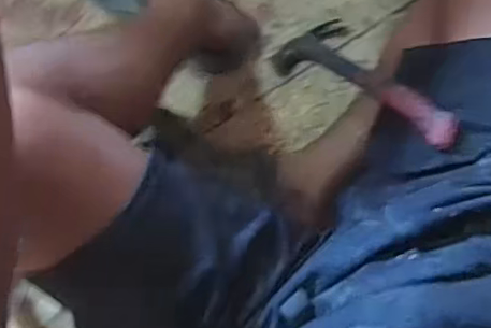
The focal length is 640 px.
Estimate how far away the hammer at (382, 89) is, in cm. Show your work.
Opposite edges: (280, 46), (458, 128)
Physical size parallel to the image plane: about 22.5 cm
Apparent size = sqrt((458 - 280)^2 + (128 - 46)^2) = 196 px
Distance = focal length * physical size / apparent size = 640 * 22.5 / 196 = 73.5 cm
